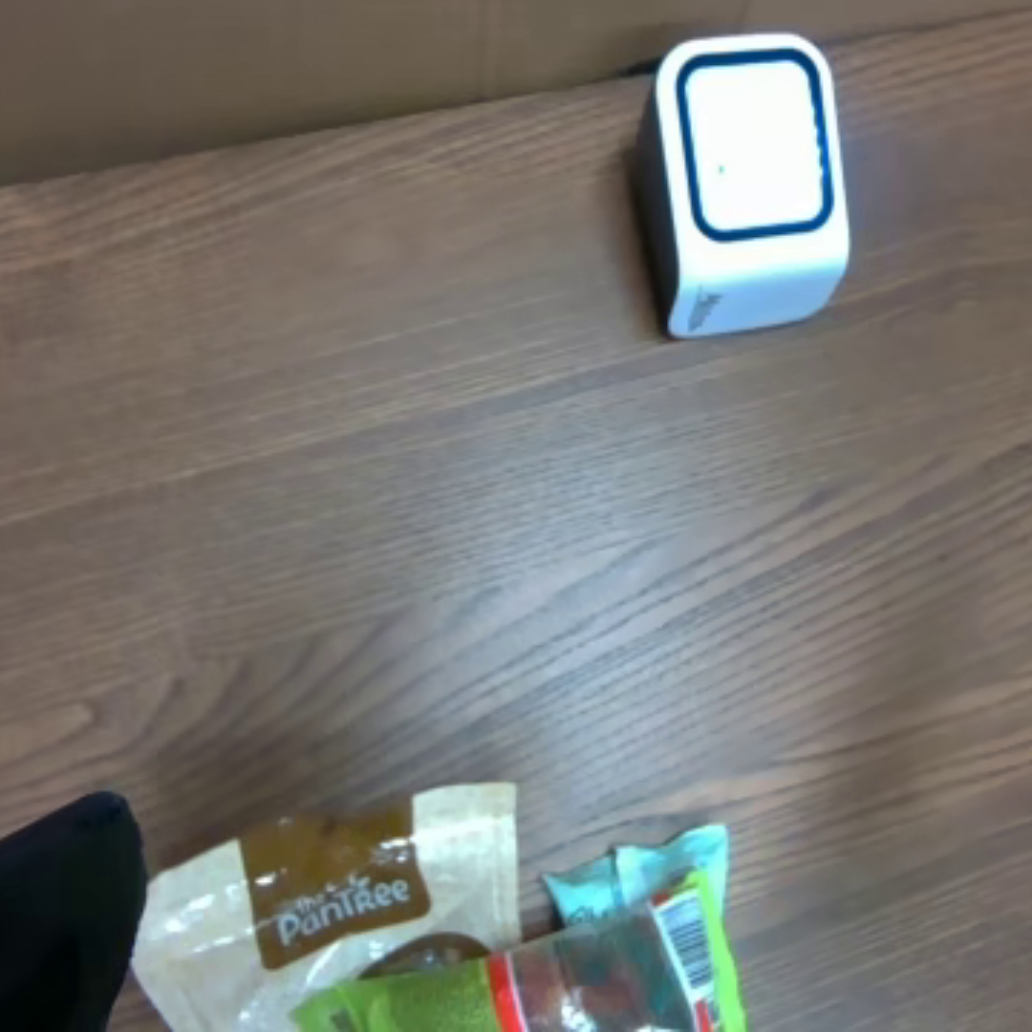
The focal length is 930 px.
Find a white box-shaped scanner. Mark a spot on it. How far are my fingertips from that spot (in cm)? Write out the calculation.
Where the fingertips would meet: pixel (612, 847), depth ~ 9.5 cm
White box-shaped scanner: pixel (741, 182), depth ~ 44.1 cm
Ahead = object depth - fingertip depth = 44.1 - 9.5 = 34.6 cm
Right of the fingertips ~ 5.7 cm
Down from the fingertips ~ -19.3 cm
Distance = sqrt(ahead**2 + right**2 + down**2) = sqrt(34.6**2 + 5.7**2 + (-19.3)**2) = 40.0 cm
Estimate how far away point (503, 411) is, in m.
0.47
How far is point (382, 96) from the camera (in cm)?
48.5
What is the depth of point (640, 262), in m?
0.50
